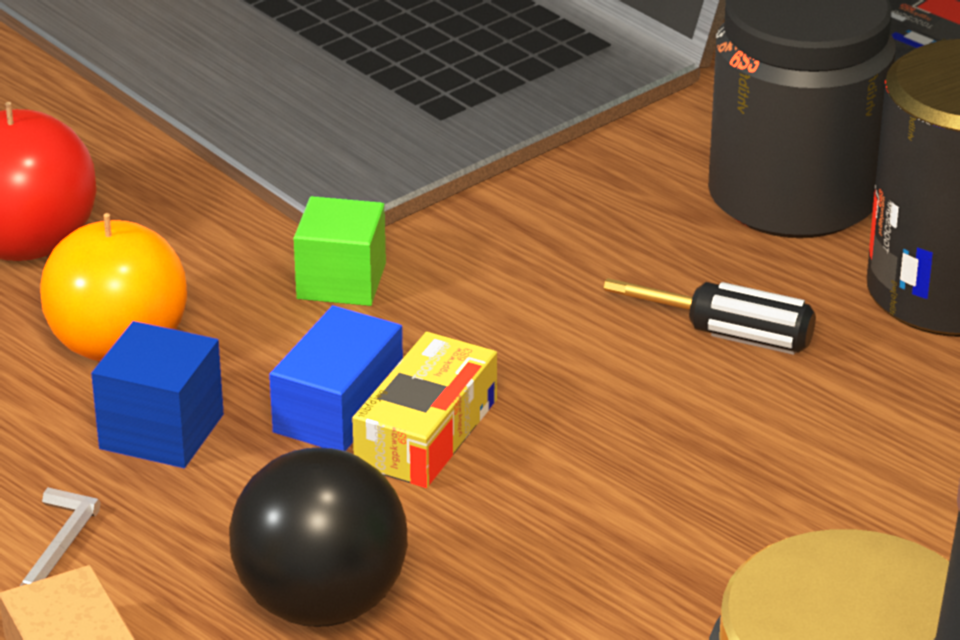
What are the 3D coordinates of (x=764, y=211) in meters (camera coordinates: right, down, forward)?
(0.128, -0.049, 1.235)

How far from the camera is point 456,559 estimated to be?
106.2 cm

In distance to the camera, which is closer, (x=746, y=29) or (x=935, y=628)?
(x=935, y=628)

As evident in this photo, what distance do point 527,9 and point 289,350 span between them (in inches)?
11.73

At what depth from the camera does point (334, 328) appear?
113.4 centimetres

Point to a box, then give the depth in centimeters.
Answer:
(426, 408), 109.8 centimeters

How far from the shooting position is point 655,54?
1.359m

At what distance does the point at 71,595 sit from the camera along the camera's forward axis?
1.010m

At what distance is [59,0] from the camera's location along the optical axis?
55.32 inches

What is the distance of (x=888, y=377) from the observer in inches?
45.61

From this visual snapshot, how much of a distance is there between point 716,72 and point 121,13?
33.6cm

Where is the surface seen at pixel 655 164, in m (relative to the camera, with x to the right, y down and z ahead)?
(0.083, -0.074, 1.297)

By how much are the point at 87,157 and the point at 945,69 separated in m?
0.378

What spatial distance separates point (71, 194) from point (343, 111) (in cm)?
16.6

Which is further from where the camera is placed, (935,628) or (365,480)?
(365,480)

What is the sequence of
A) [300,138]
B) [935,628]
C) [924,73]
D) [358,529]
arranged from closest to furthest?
[935,628] → [358,529] → [924,73] → [300,138]

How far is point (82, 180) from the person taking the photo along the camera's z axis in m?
1.209

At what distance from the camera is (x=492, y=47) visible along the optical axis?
1.365 m
